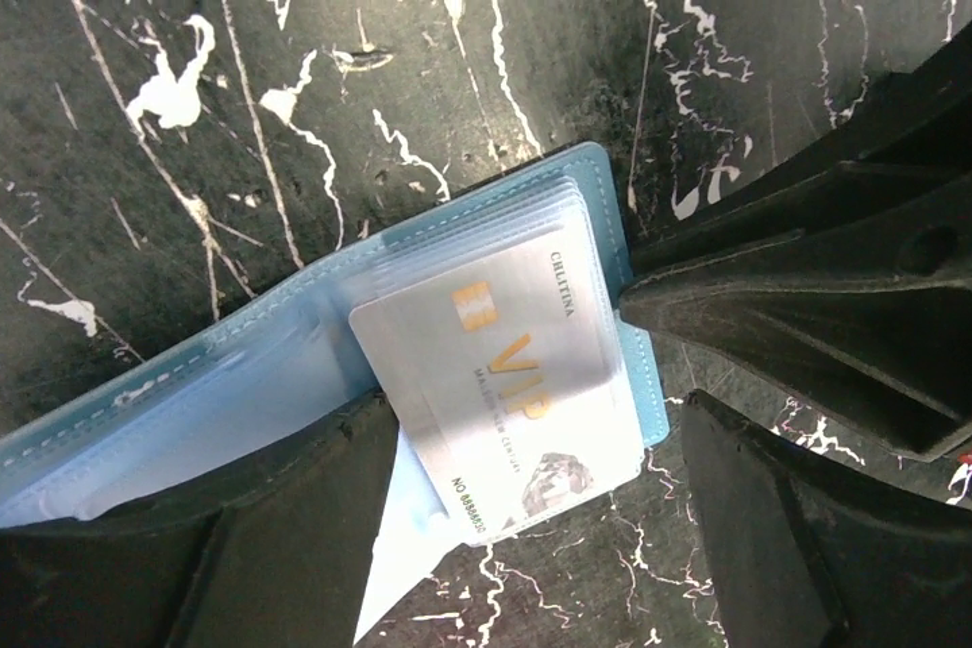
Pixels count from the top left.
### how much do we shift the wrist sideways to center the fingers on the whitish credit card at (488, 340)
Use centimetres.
left 1.2

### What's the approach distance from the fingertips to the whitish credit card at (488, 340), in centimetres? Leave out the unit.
0.6

